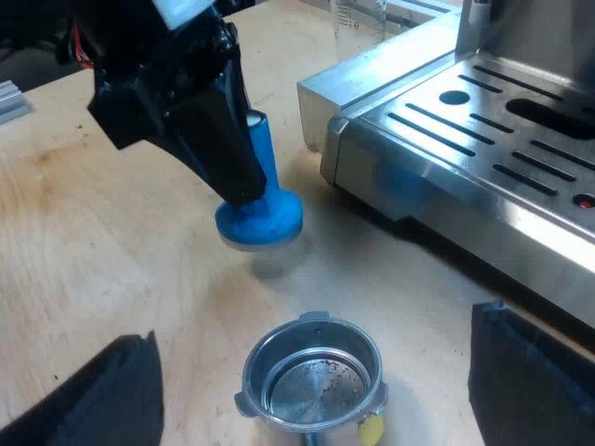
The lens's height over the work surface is 23.9 centimeters.
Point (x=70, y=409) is 17.5 centimeters above the work surface.
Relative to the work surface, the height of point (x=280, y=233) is 3.5 centimeters.
